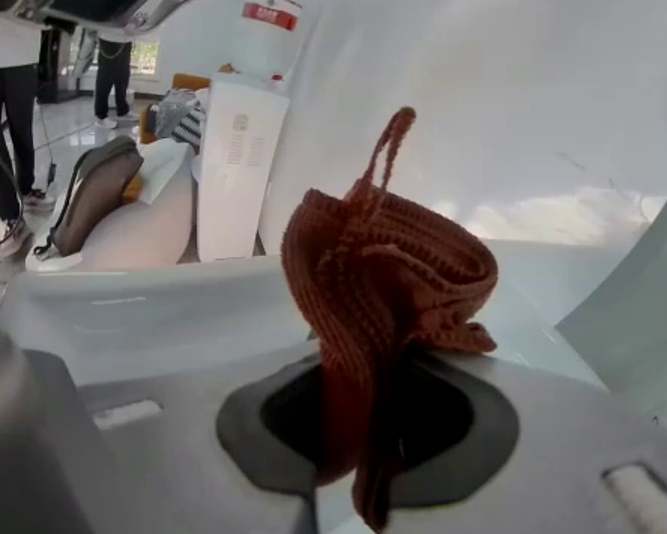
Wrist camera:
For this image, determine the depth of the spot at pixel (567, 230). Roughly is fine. 204 millimeters
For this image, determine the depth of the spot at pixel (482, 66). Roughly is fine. 232 millimeters
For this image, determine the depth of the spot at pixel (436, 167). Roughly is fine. 353 millimeters
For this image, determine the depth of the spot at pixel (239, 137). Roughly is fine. 750 millimeters
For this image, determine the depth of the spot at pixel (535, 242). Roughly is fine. 243 millimeters
